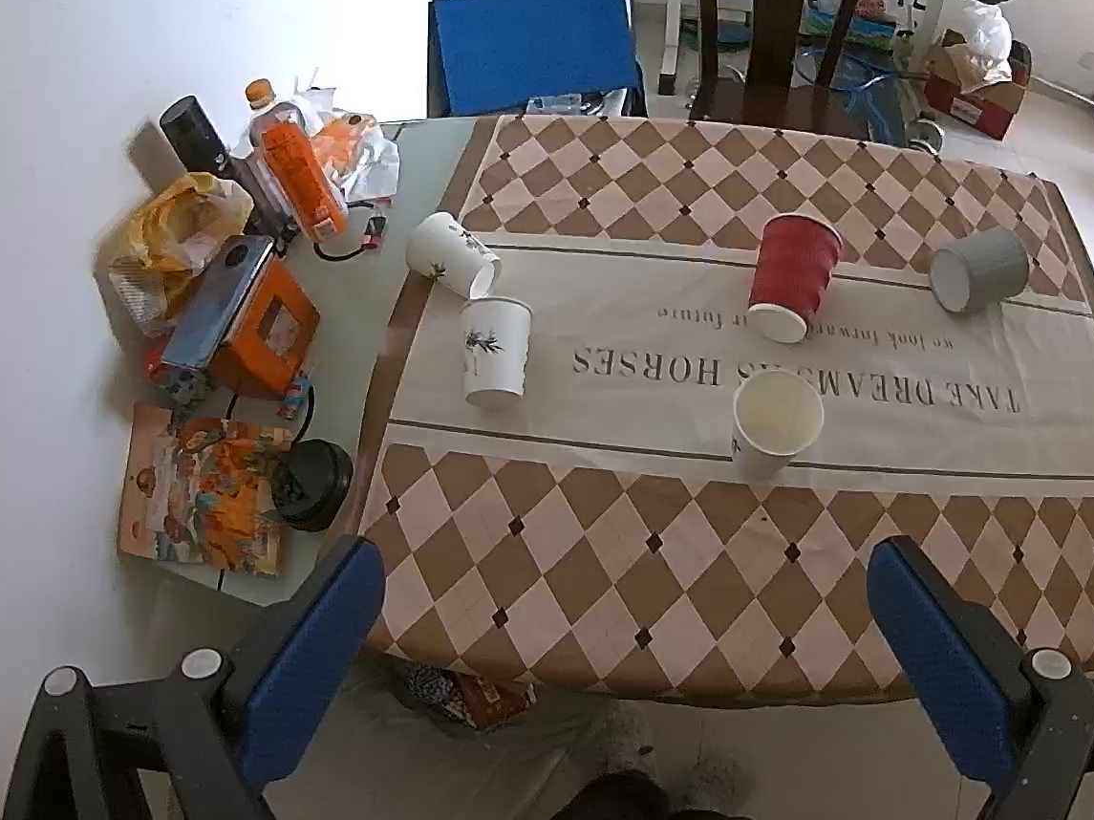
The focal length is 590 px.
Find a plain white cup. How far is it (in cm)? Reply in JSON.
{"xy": [774, 422], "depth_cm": 44.9}
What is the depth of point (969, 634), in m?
0.074
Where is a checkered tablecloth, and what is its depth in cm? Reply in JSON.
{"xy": [715, 580], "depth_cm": 46.6}
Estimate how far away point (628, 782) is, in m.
0.843
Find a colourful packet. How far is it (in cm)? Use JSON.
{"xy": [199, 494], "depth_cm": 45.2}
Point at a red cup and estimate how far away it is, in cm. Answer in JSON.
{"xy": [793, 286], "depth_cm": 53.8}
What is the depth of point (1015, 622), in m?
0.423
